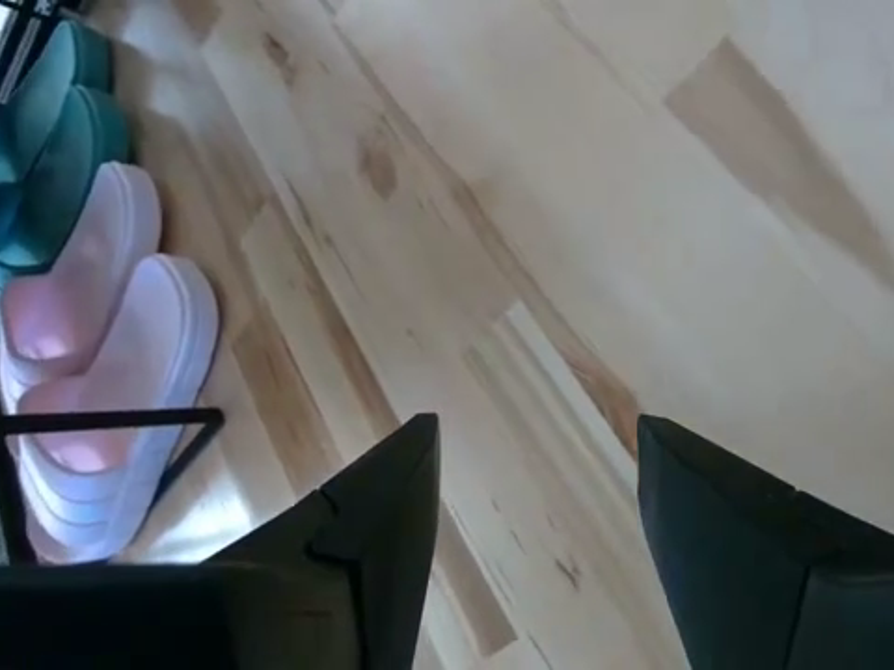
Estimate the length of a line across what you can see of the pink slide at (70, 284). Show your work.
True size ≈ 19.1 cm
Edges: (4, 400), (138, 168)
Size in pixels = √((138 − 4)² + (400 − 168)²) = 268 px
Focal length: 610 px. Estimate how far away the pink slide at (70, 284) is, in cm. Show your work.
Depth = focal length × true size / size in pixels = 610 × 19.1 / 268 = 43.5 cm
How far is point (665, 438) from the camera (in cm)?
9.4
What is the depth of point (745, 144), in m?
0.214
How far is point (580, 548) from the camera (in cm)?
23.8
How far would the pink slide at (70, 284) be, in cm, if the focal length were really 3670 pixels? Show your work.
Depth = focal length × true size / size in pixels = 3670 × 19.1 / 268 = 261.6 cm
